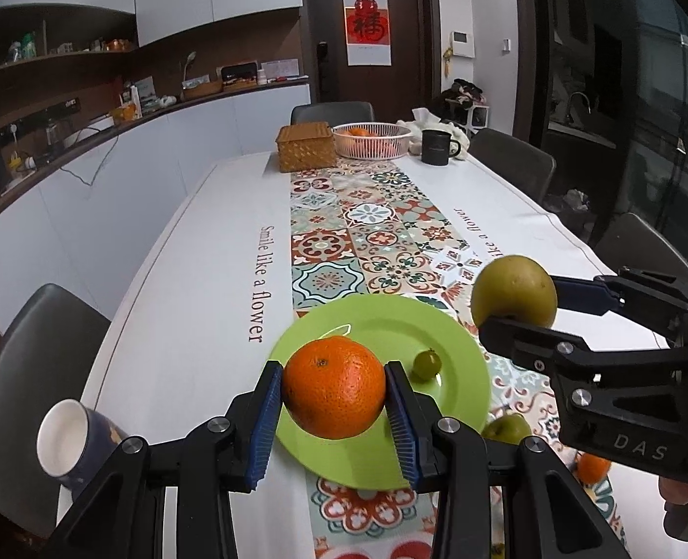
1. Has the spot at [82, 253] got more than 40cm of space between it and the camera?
Yes
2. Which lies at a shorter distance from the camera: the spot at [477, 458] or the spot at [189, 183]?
spot at [477, 458]
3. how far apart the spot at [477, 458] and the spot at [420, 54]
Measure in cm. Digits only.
255.5
